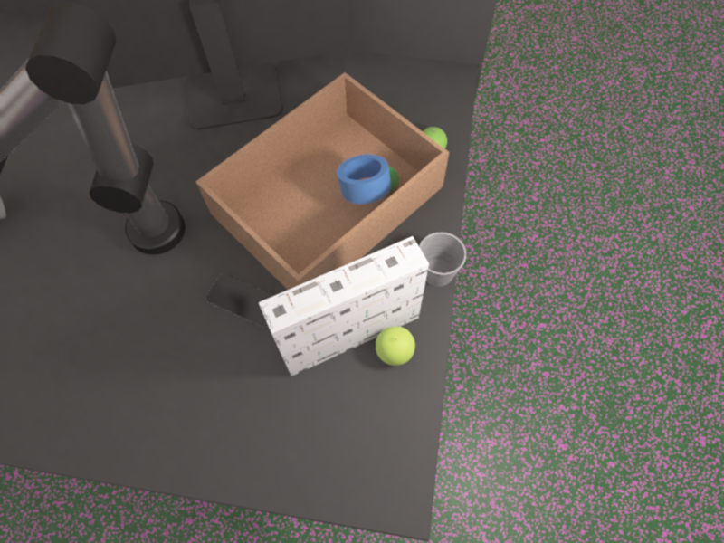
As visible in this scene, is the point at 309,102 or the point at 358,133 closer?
the point at 309,102

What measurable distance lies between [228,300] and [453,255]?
45.1cm

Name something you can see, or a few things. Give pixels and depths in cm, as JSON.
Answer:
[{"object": "box", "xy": [347, 305], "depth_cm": 90.2}, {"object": "cup", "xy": [442, 257], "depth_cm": 116.0}]

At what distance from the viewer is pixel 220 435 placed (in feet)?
3.361

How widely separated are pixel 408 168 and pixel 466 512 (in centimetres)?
97.0

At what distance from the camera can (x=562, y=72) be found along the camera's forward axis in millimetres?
2299

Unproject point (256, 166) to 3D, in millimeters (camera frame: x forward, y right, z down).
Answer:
(1217, -223, -221)

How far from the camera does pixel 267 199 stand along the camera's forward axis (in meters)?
1.238

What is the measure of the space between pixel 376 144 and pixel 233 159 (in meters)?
0.331

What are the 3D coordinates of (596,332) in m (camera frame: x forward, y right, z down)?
(1.819, 0.741, 0.193)

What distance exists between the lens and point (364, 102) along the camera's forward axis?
4.075 feet

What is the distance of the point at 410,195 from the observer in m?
1.142

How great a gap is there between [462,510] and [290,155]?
106.8cm

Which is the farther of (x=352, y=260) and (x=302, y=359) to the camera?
(x=352, y=260)

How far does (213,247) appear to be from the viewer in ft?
3.912

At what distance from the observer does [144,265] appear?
1177 millimetres

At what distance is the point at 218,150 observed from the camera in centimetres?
130.2

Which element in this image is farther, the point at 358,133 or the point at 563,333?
the point at 563,333
